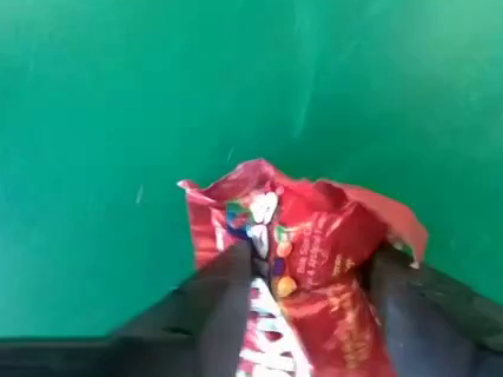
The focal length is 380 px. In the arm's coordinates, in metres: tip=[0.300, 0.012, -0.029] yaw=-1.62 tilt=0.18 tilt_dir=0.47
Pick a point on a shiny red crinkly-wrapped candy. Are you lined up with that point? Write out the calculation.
Shiny red crinkly-wrapped candy: pixel (292, 253)
Spot straight below the gripper: (313, 258)
Offset right in the image: about -0.005 m
Offset up in the image: about 0.007 m
Image right, in the arm's axes = (cos(yaw), sin(yaw)) = (cos(-1.62), sin(-1.62)) = (-0.049, -0.999)
Image up, in the arm's axes = (-sin(yaw), cos(yaw)) = (0.999, -0.049)
Move = offset right * image right + offset up * image up = -0.005 * (-0.049, -0.999) + 0.007 * (0.999, -0.049) = (0.007, 0.005) m
Target = tip + move = (0.300, 0.012) + (0.007, 0.005) = (0.307, 0.017) m
Distance to move = sqrt(0.007^2 + 0.005^2) = 0.009 m
Lined up (within 0.02 m)? 0.009 < 0.02, so yes
